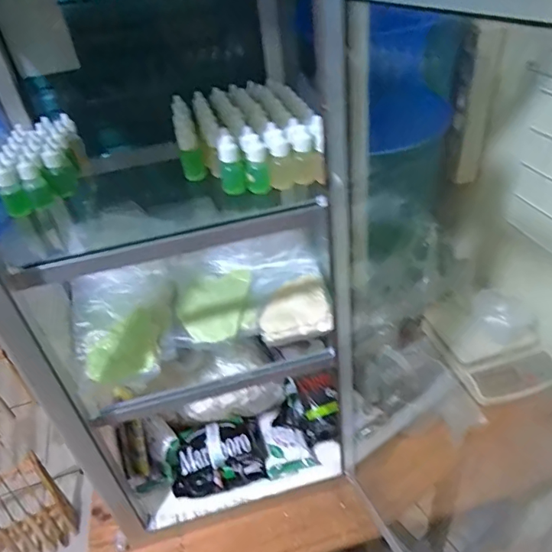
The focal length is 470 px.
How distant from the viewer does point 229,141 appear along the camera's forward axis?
17.80 inches

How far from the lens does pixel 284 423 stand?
2.317ft

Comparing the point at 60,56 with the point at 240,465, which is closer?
the point at 60,56

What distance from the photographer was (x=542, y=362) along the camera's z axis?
2.461 ft

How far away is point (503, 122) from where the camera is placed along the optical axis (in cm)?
77.1

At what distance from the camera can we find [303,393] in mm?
677

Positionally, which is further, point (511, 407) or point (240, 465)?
point (511, 407)

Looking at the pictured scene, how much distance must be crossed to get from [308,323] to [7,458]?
1317 millimetres

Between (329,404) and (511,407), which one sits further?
(511,407)

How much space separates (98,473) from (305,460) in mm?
1174

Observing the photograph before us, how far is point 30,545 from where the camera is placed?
1459 millimetres

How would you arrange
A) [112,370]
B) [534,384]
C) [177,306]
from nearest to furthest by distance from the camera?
[112,370]
[177,306]
[534,384]

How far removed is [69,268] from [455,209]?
2.279ft

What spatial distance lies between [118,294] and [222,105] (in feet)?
0.94

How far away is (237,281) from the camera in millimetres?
652

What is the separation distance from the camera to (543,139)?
28.65 inches

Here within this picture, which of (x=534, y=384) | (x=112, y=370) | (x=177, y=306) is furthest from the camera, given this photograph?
(x=534, y=384)

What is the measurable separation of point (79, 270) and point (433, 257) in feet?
1.96

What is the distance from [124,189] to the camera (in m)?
0.65

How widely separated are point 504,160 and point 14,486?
1.68 m

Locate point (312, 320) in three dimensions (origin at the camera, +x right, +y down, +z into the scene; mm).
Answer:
(47, 58, 606)

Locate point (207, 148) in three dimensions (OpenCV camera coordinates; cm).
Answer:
(-7.2, -13.3, 49.2)

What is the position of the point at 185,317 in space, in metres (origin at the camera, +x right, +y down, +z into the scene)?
(-0.120, 0.055, 0.625)
